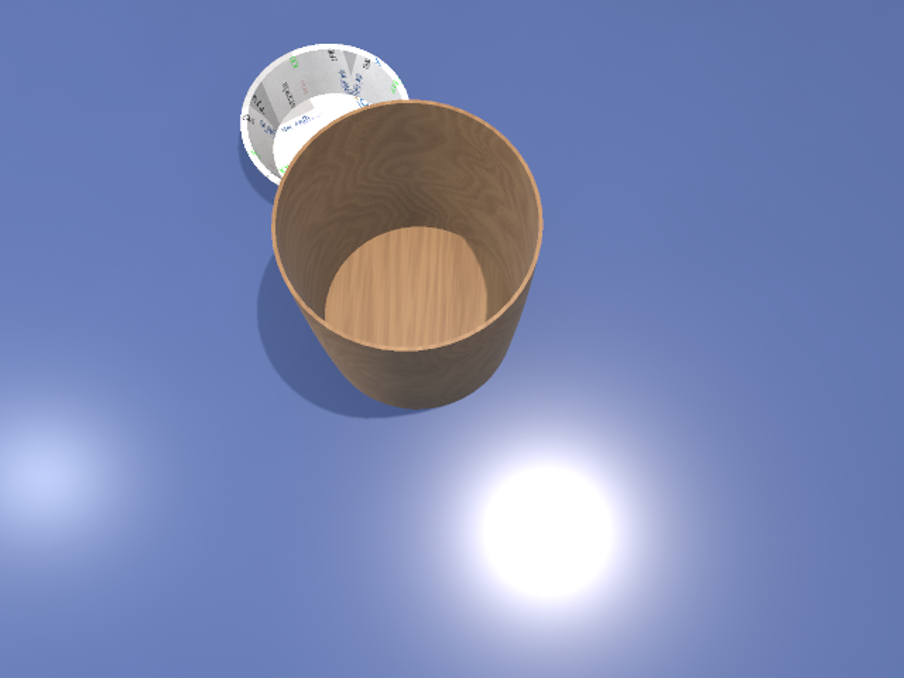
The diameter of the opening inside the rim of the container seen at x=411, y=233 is 2.8 inches.
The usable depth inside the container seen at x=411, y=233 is 3.3 inches.
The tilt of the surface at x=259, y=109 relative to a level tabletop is 76 degrees.
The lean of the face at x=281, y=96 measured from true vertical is 14 degrees.
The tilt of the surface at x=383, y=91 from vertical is 14 degrees.
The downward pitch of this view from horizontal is 74 degrees.
